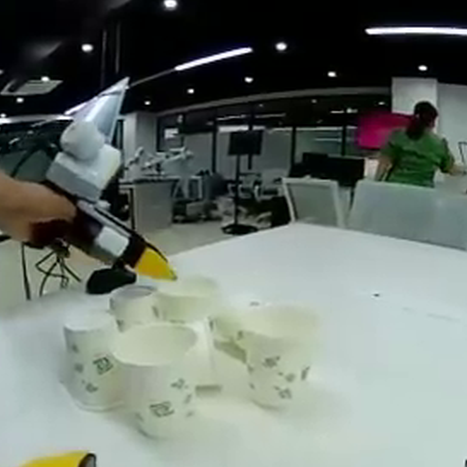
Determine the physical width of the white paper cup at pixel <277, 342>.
It's about 2.4 inches across.
